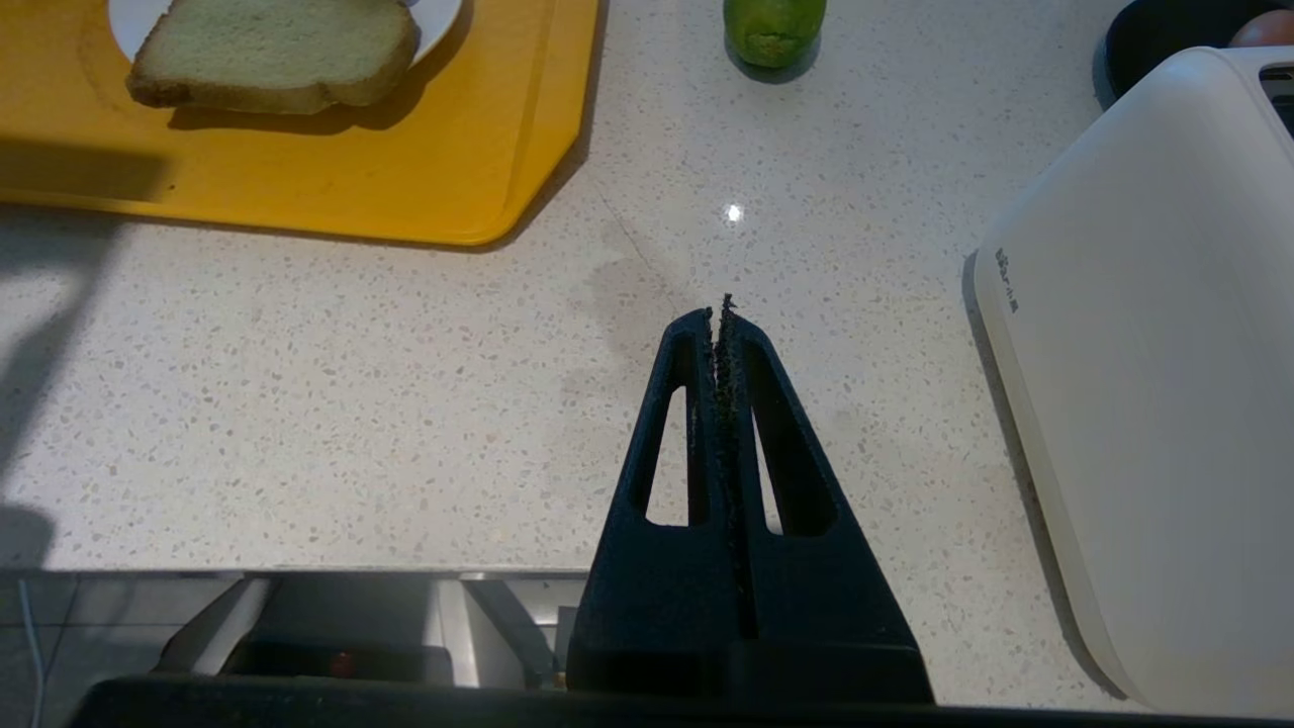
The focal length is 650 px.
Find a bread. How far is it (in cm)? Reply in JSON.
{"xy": [273, 51], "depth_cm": 35.2}
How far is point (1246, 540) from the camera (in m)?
0.21
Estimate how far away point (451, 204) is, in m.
0.36
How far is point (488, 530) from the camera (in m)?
0.29
